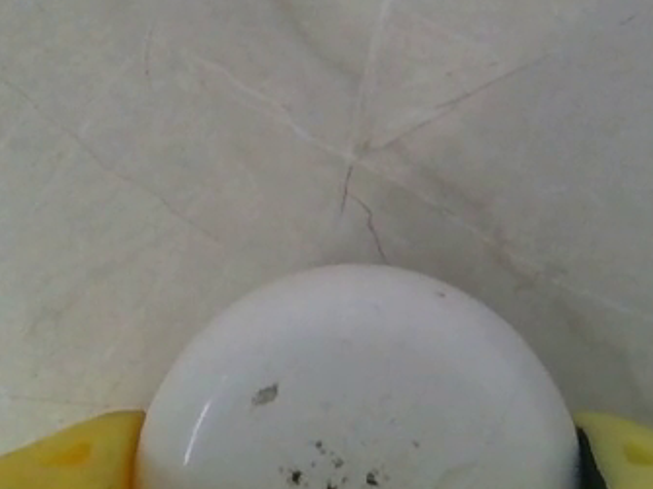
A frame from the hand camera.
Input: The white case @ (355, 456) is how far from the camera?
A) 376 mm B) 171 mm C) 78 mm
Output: C
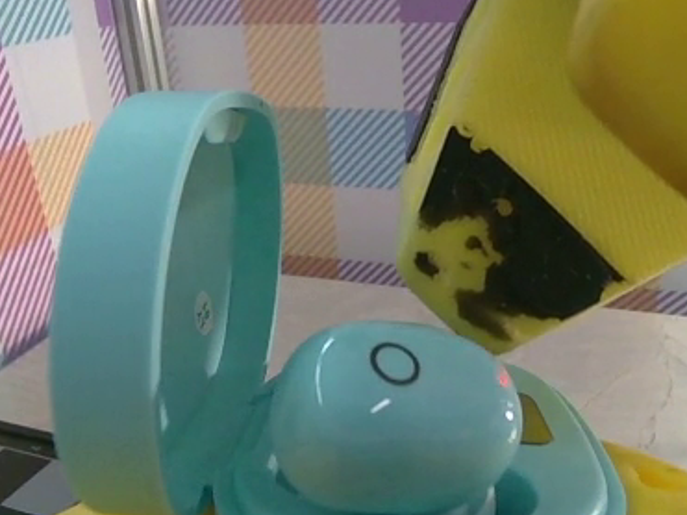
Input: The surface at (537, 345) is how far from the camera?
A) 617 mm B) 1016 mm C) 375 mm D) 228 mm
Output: A
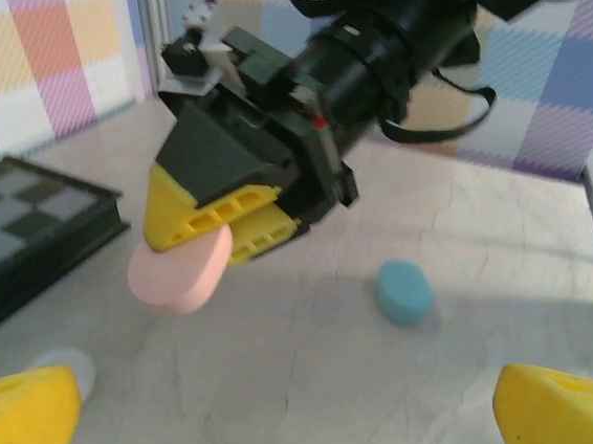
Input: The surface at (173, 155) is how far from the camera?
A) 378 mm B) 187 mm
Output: B
